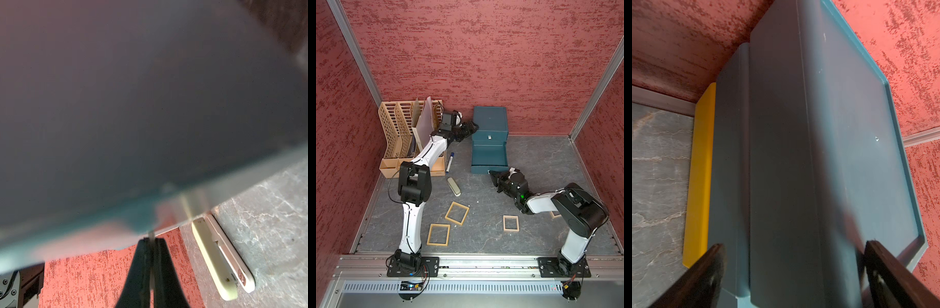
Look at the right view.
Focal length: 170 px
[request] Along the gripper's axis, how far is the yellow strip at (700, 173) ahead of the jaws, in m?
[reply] Roughly 0.11 meters
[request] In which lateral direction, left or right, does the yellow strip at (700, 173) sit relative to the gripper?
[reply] Left
